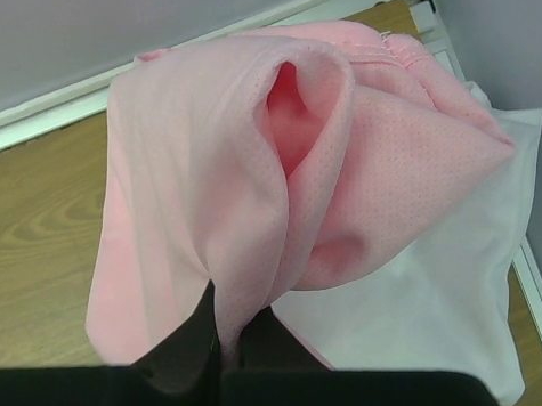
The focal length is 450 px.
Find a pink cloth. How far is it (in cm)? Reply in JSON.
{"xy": [323, 103], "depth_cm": 11.1}
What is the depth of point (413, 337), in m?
0.277
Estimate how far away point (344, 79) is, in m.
0.106
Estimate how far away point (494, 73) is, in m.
0.309
